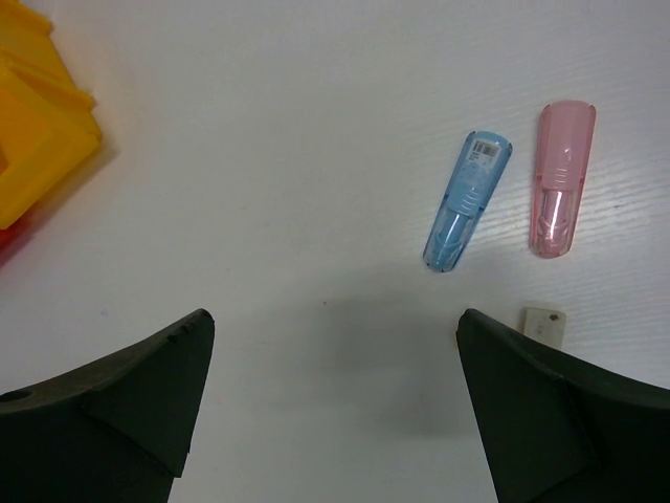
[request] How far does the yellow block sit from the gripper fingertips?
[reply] 284 millimetres.
